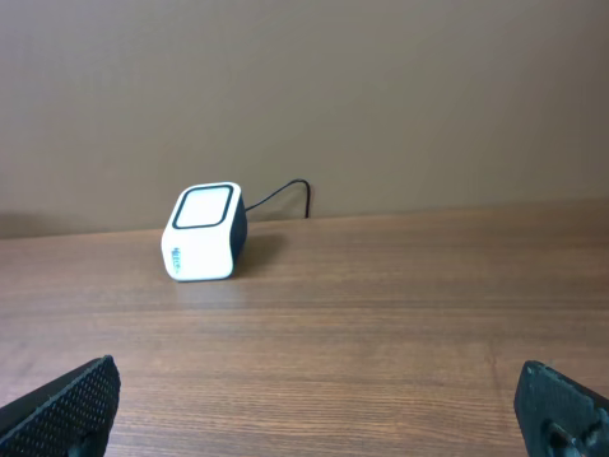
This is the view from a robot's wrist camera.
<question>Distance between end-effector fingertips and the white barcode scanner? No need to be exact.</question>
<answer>I'd put it at 43 cm.</answer>
